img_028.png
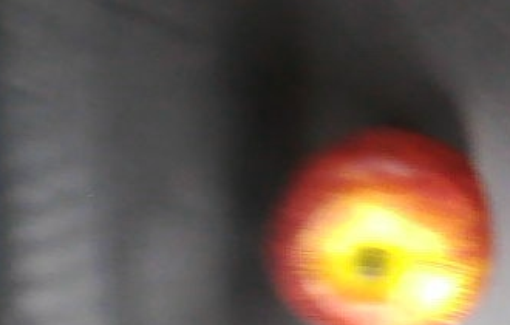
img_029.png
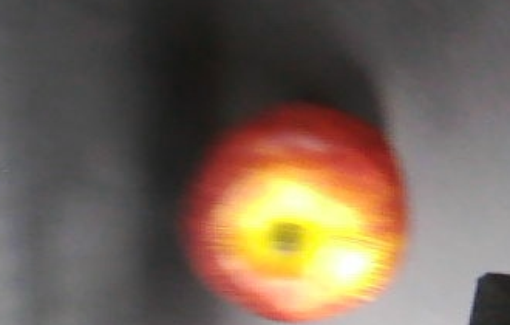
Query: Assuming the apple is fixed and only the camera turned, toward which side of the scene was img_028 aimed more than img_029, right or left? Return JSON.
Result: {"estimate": "left"}
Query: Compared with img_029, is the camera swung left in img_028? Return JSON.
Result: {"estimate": "yes"}
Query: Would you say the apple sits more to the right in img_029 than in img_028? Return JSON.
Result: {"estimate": "no"}
